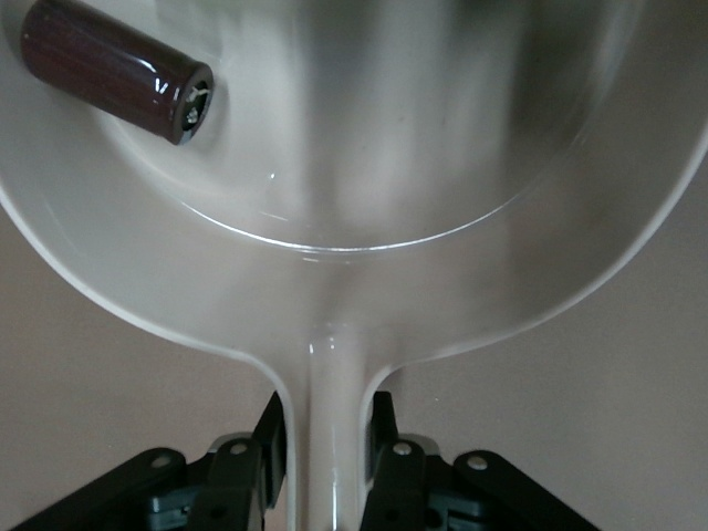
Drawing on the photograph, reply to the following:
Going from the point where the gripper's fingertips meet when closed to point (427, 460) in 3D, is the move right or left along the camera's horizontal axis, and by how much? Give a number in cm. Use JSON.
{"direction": "right", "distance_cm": 3.0}

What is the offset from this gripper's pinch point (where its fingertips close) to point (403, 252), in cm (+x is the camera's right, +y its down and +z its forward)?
(2.9, -6.9, 1.2)

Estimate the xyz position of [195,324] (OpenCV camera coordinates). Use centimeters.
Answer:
(-5.3, 1.8, 14.0)

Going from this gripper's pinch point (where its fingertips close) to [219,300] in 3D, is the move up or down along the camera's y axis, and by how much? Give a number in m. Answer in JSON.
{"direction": "up", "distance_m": 0.052}

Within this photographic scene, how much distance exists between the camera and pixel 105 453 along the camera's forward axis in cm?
24.6

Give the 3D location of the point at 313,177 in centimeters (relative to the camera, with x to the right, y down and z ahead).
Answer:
(-1.8, -3.7, 17.2)

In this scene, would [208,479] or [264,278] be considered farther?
[264,278]

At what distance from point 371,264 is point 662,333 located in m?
0.140

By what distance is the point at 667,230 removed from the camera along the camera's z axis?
6.96 inches

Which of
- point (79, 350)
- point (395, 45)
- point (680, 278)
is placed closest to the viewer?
point (395, 45)

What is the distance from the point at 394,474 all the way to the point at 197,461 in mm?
57

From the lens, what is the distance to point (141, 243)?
15.3 centimetres

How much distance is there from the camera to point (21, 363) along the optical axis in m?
0.222

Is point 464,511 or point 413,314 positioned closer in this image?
point 464,511

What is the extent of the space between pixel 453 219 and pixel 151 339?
15.6 cm

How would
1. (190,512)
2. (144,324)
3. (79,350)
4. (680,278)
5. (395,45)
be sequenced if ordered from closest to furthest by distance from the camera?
(190,512)
(144,324)
(395,45)
(680,278)
(79,350)

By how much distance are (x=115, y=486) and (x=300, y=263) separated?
3.87 inches

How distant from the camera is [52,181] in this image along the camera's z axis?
138 millimetres

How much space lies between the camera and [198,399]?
0.742ft

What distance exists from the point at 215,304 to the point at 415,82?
0.108 meters

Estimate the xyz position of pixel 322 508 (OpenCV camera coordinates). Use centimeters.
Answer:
(-1.0, 7.0, 12.5)

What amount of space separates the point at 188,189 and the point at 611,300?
0.189m

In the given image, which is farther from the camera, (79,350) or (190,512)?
(79,350)

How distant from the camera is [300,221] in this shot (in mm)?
179

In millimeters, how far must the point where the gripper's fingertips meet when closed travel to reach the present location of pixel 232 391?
80

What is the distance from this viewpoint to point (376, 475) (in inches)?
4.08

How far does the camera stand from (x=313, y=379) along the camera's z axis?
142mm
